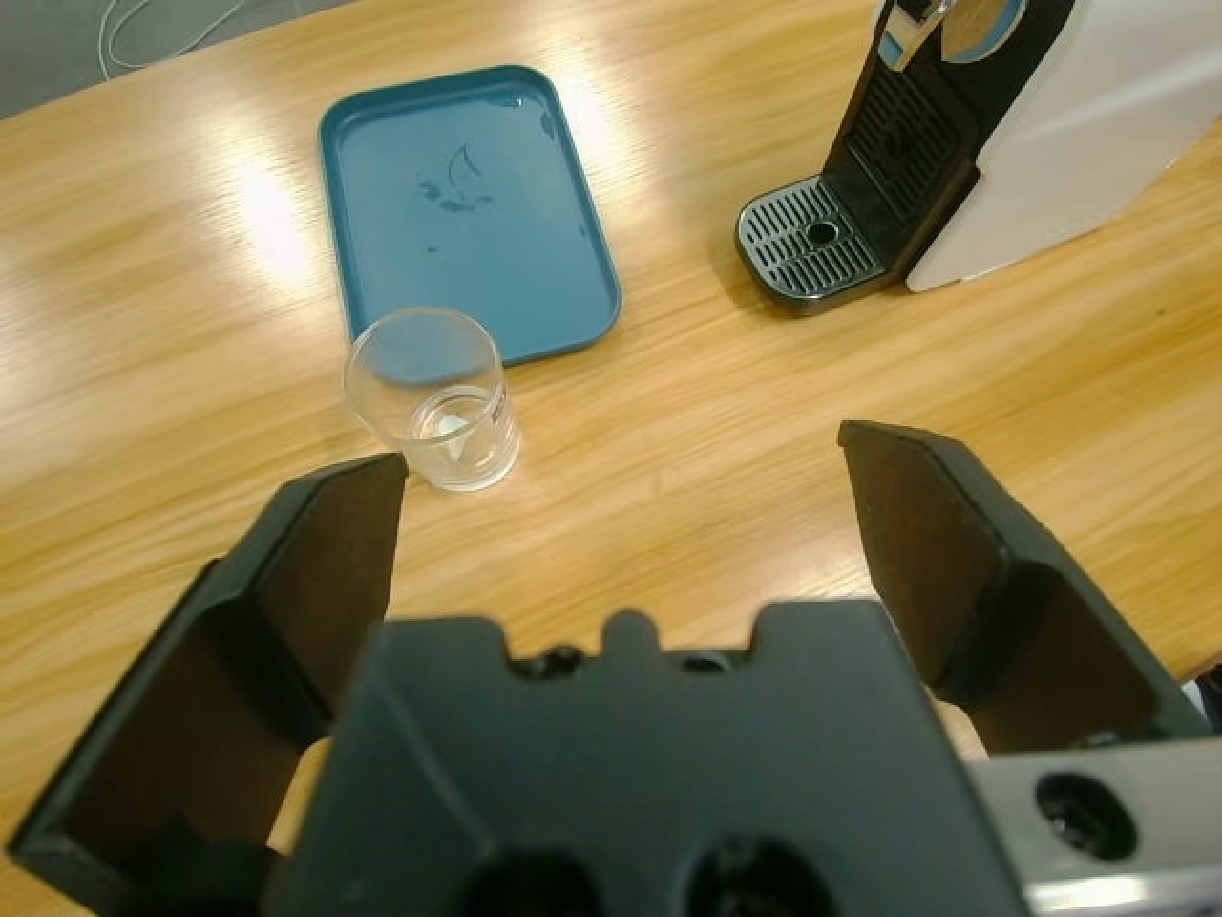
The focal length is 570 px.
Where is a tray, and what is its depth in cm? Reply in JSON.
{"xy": [461, 201], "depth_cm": 39.0}
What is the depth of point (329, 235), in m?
0.380
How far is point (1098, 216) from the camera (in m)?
0.375
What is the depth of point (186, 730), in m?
0.065
